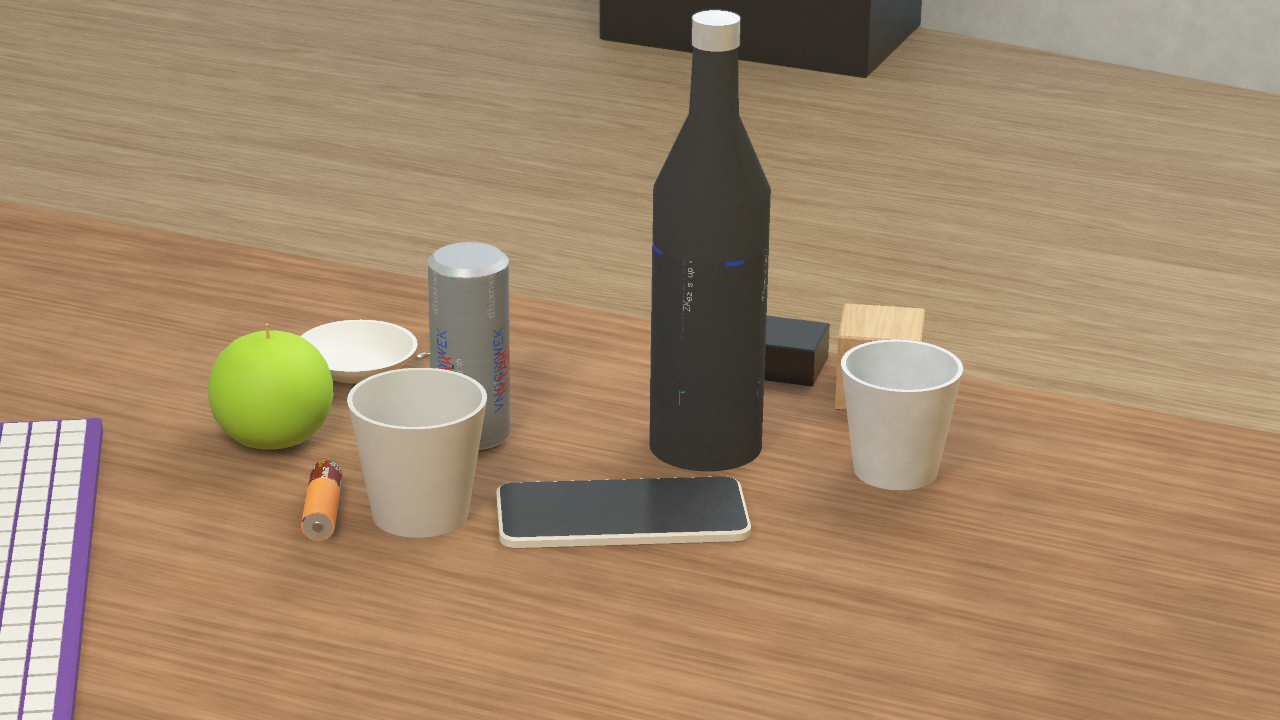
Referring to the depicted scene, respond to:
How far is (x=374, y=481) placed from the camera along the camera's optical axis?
1694mm

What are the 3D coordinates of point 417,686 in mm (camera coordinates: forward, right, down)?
(1548, -127, 187)

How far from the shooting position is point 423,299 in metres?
2.037

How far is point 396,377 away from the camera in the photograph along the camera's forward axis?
1.732m

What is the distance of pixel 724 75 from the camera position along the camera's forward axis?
1.699 metres

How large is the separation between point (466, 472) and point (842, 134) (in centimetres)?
278.5

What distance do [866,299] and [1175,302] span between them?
436mm

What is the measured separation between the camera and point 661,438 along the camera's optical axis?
1798 mm

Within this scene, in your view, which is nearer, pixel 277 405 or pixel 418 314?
pixel 277 405

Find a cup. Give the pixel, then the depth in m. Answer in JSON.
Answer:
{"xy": [418, 460], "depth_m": 1.672}

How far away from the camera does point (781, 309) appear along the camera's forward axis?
12.411 ft

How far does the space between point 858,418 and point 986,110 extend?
111.76 inches

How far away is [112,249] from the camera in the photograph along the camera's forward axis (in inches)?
83.33

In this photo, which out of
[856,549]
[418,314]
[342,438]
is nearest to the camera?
[856,549]

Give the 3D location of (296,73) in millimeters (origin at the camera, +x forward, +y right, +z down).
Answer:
(4650, -590, -492)

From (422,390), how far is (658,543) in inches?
7.21

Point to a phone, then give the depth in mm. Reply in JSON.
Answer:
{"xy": [622, 512], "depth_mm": 1722}

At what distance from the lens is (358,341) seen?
1948 mm

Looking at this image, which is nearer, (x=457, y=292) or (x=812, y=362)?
(x=457, y=292)
